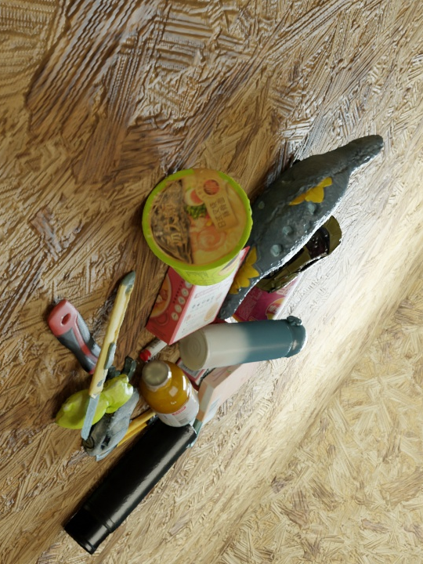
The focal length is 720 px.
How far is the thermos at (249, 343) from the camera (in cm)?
106.9
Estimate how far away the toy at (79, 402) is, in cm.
85.7
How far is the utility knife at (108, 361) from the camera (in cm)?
80.8
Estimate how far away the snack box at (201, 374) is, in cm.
114.2
